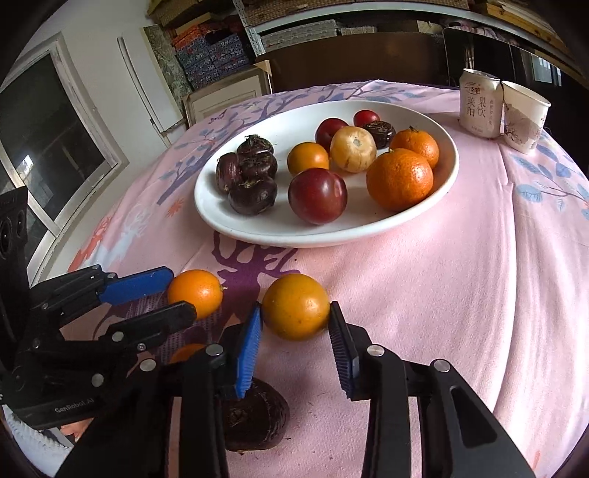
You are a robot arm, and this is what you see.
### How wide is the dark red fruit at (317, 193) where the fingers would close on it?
39mm or so.

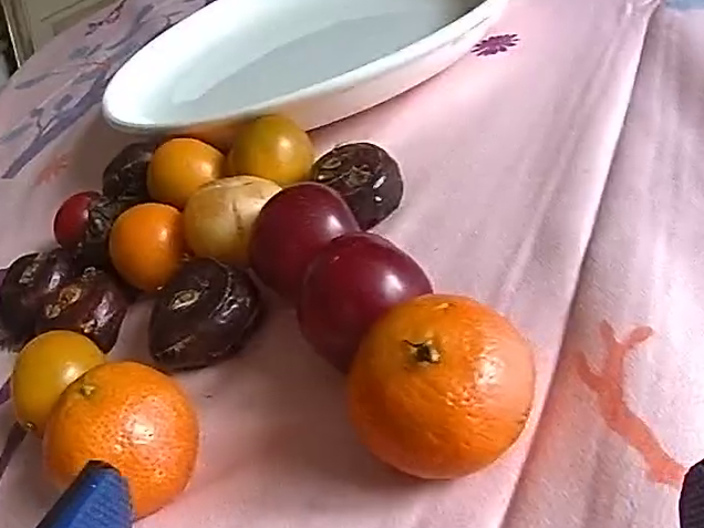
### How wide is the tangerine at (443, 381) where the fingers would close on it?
42mm or so.

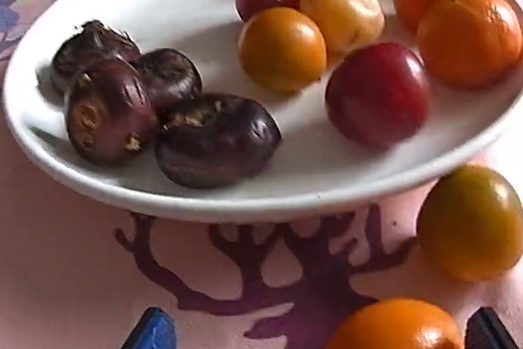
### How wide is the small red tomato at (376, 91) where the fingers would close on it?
38mm or so.

